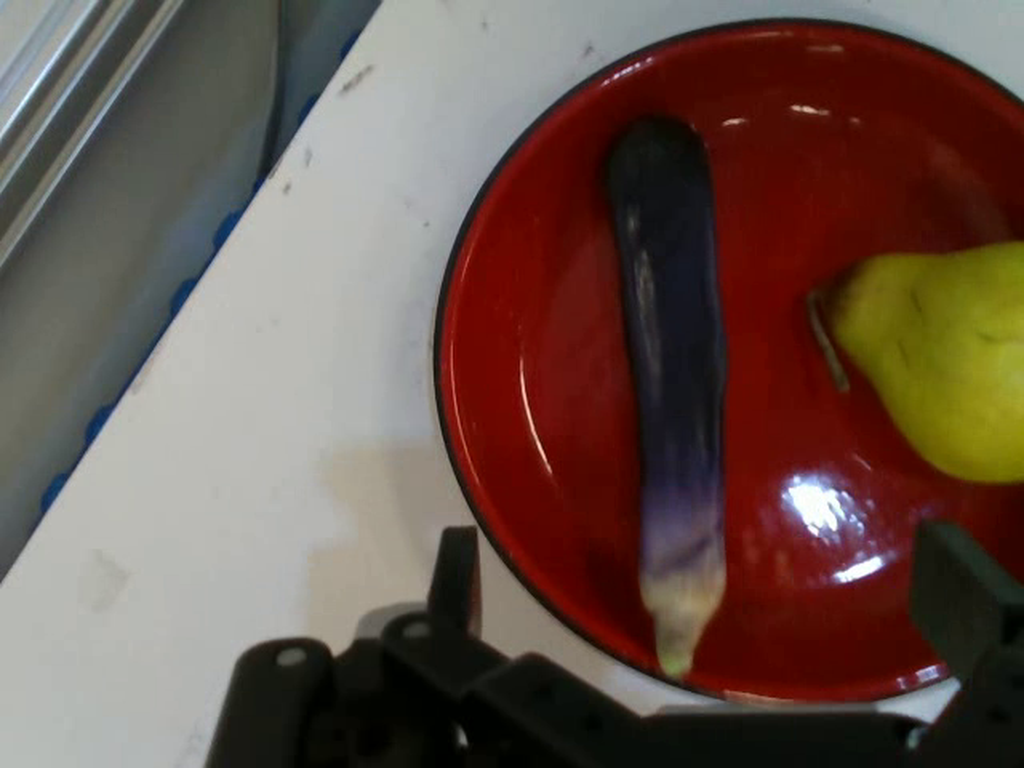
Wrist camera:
Prompt: Not the length, the width: how wide is the long purple toy eggplant at pixel (672, 322)? No need to be exact.
Response: around 3 cm

Prompt: Tell me how far into the scene the long purple toy eggplant at pixel (672, 322) sits, measured from the camera. No need to be exact.
Response: around 35 cm

Prompt: longest dimension the long purple toy eggplant at pixel (672, 322)
No need to be exact.
Response: around 19 cm

Prompt: What's the distance between the long purple toy eggplant at pixel (672, 322) and the yellow-green toy pear at pixel (943, 360)? No need to be exact.
Response: around 9 cm

